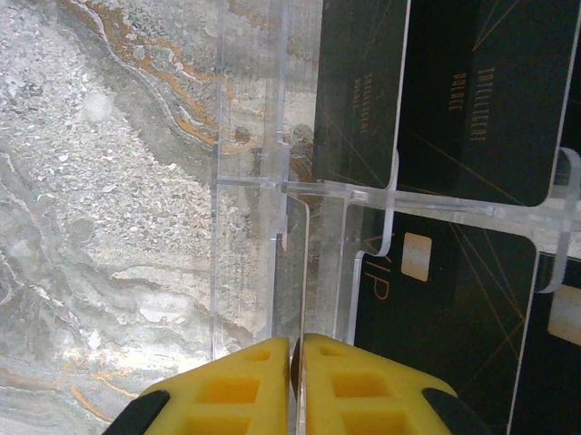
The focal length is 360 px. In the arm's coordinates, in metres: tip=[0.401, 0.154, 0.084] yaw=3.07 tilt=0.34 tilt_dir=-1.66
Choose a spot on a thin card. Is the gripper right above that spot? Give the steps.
Thin card: pixel (304, 273)
Going straight down, the gripper lands at: (293, 282)
Offset right in the picture ≈ 0.005 m
Offset up in the picture ≈ 0.005 m
Picture right, in the arm's axes = (cos(yaw), sin(yaw)) = (cos(3.07), sin(3.07)) = (-0.997, 0.072)
Picture up, in the arm's axes = (-sin(yaw), cos(yaw)) = (-0.072, -0.997)
Move = offset right × picture right + offset up × picture up = 0.005 × (-0.997, 0.072) + 0.005 × (-0.072, -0.997) = (-0.005, -0.005) m
Target = tip + move = (0.401, 0.154) + (-0.005, -0.005) = (0.396, 0.149) m
Distance to move = √((-0.005)² + (-0.005)²) = 0.007 m
Lined up (within 0.02 m)? 0.007 < 0.02, so yes
